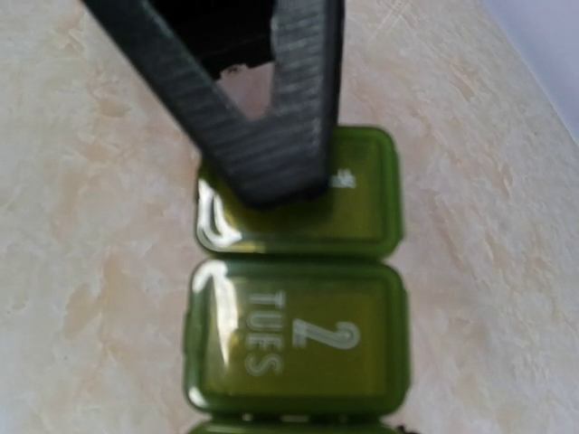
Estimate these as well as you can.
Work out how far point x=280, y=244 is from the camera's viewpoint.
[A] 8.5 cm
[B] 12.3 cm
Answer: A
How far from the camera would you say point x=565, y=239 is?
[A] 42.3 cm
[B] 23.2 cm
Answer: A
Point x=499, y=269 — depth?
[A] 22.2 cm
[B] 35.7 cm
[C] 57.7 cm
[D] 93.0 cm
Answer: B
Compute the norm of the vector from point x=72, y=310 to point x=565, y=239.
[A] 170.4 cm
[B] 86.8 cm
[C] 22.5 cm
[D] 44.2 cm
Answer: D
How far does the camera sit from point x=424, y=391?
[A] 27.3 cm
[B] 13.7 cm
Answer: A
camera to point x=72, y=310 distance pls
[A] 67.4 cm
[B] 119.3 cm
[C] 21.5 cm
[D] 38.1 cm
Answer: C
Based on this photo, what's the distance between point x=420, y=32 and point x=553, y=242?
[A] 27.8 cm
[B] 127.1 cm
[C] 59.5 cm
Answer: A
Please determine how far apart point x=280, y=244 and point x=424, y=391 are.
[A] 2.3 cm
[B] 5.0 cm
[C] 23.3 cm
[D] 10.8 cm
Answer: C
